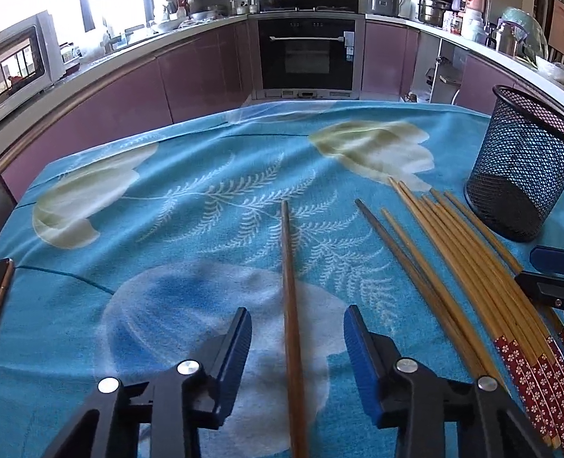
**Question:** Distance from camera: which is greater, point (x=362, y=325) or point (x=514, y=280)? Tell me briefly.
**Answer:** Between point (x=514, y=280) and point (x=362, y=325), the one that lies farther from the camera is point (x=514, y=280).

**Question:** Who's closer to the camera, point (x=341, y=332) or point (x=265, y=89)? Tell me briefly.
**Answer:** Between point (x=341, y=332) and point (x=265, y=89), the one more in the foreground is point (x=341, y=332).

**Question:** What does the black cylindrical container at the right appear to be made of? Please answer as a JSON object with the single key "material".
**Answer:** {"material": "metal mesh"}

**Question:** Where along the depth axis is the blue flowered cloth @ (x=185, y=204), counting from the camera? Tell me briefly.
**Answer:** Measured from the camera, the blue flowered cloth @ (x=185, y=204) is 19.9 centimetres away.

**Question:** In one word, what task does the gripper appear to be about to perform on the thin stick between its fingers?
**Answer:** Grasping

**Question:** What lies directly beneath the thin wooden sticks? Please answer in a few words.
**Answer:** A blue patterned cloth

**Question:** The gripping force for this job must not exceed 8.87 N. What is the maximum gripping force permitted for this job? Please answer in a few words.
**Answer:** 8.87 N

